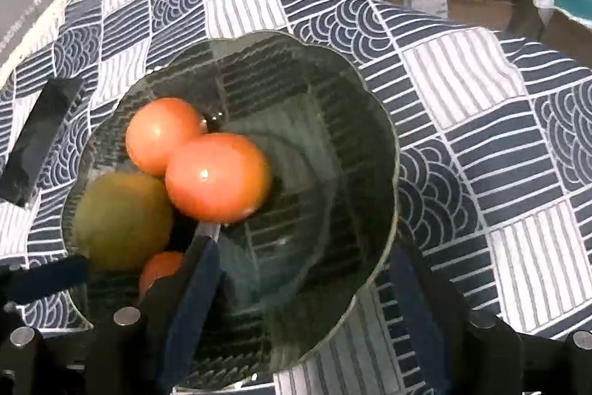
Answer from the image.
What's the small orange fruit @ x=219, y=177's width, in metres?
The small orange fruit @ x=219, y=177: about 0.066 m.
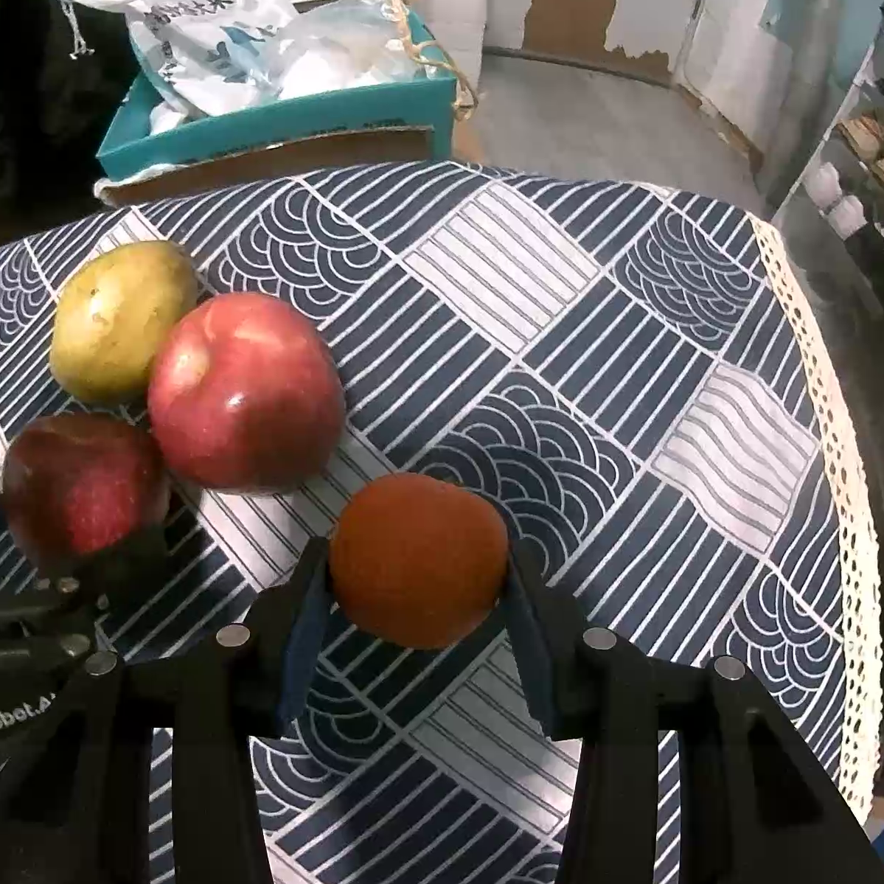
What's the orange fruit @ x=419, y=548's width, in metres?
The orange fruit @ x=419, y=548: about 0.041 m.
